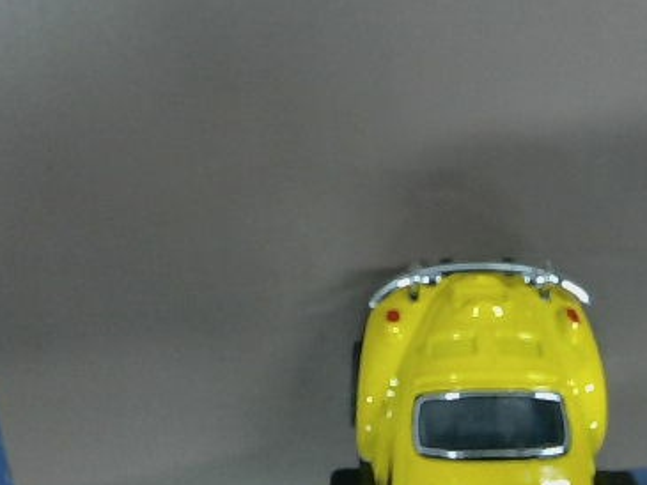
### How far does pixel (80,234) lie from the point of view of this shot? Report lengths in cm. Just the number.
17.1

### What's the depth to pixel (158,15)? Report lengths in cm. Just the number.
15.8

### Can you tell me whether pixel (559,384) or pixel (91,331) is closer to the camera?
pixel (559,384)

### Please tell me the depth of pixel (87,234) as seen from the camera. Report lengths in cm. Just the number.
17.1

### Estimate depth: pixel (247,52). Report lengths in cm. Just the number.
15.8

